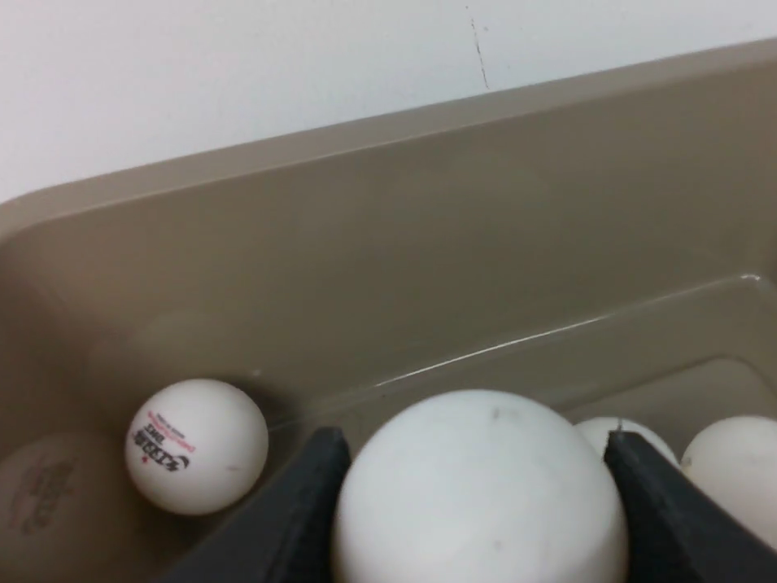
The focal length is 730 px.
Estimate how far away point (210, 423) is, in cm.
20.6
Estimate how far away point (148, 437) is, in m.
0.202
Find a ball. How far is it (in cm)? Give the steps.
Position in the image: (196, 438)
Edge pixels: (125, 447), (267, 447)
Size in the image = 267 - 125 = 142 px
Real size ≈ 3.9 cm
Distance from the camera = focal length * real size / size in the image = 730 * 3.9 / 142 = 20.0 cm
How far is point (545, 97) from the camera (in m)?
0.212
